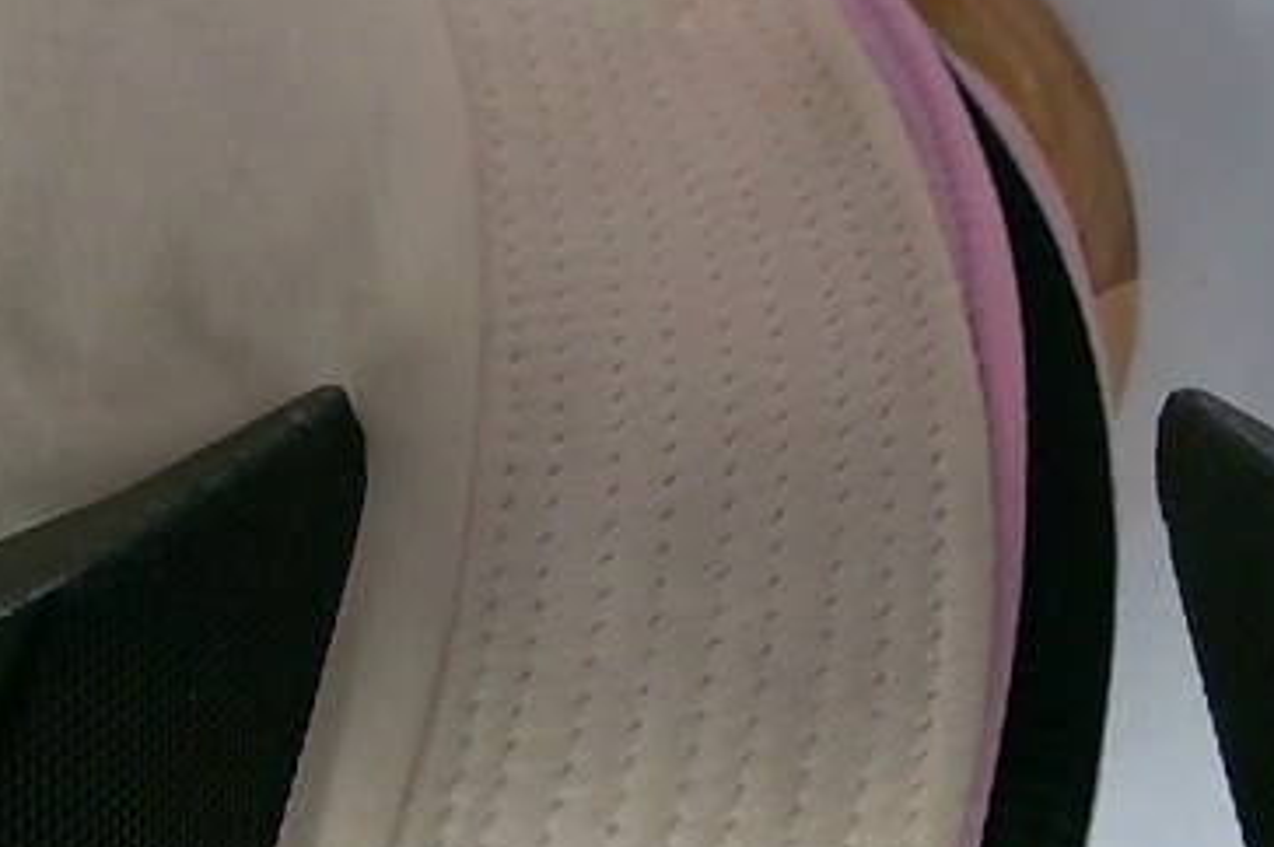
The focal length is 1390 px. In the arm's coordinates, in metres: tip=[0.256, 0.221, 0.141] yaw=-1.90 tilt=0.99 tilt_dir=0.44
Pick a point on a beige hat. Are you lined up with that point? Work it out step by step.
Beige hat: at (218, 33)
Going straight down, the gripper lands at: (751, 411)
Offset right in the image ≈ -0.038 m
Offset up in the image ≈ 0.041 m
Image right, in the arm's axes = (cos(yaw), sin(yaw)) = (cos(-1.90), sin(-1.90)) = (-0.323, -0.946)
Image up, in the arm's axes = (-sin(yaw), cos(yaw)) = (0.946, -0.323)
Move = offset right · image right + offset up · image up = -0.038 · (-0.323, -0.946) + 0.041 · (0.946, -0.323) = (0.051, 0.023) m
New position = tip + move = (0.256, 0.221) + (0.051, 0.023) = (0.307, 0.244) m
Length of the move = √(0.051² + 0.023²) = 0.056 m
Lined up (within 0.02 m)? 0.056 ≥ 0.02, so no
